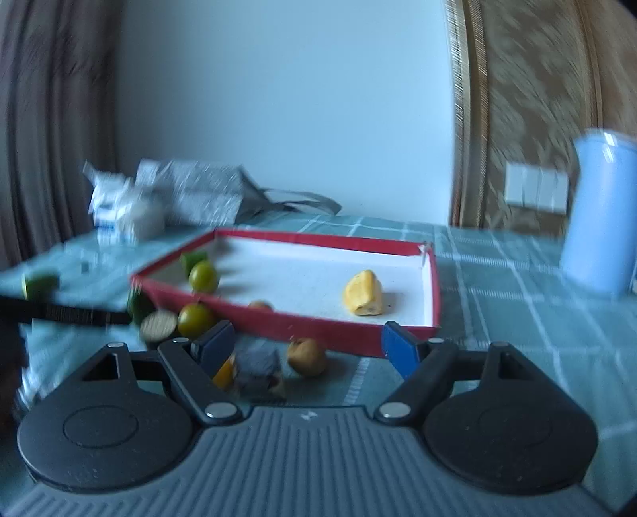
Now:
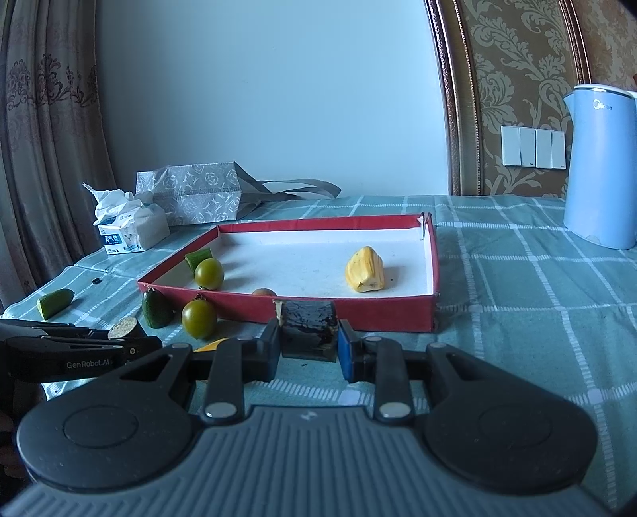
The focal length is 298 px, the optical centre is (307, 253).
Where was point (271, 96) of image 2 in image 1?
[283, 104]
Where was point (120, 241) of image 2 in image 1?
[113, 228]
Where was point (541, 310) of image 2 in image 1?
[534, 350]
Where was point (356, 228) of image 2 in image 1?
[357, 249]
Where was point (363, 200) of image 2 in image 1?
[363, 221]
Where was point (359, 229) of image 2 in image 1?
[360, 251]
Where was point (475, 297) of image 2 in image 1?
[471, 332]
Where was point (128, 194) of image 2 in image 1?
[128, 181]
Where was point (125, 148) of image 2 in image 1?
[129, 136]
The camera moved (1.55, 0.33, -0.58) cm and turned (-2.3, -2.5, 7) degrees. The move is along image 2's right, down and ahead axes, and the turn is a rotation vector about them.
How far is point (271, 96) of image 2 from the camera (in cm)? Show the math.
Match in image 1: (283, 104)
Lens distortion: too large to triangulate
Depth by eye ≈ 74.6 cm
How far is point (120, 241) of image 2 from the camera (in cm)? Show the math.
Match in image 1: (113, 228)
Lens distortion: too large to triangulate
Depth by eye ≈ 51.3 cm
